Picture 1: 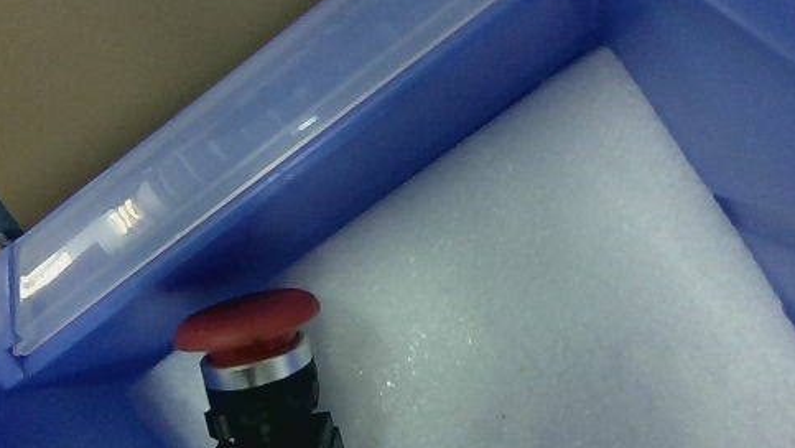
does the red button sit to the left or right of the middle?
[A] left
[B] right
A
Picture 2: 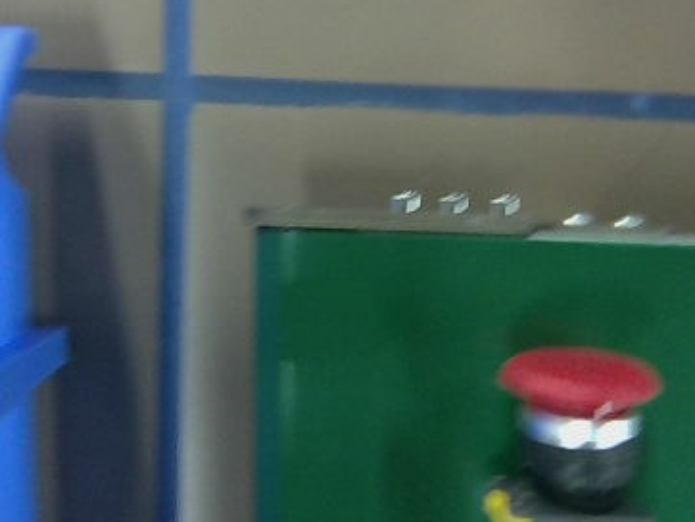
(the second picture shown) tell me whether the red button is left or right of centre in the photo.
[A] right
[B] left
A
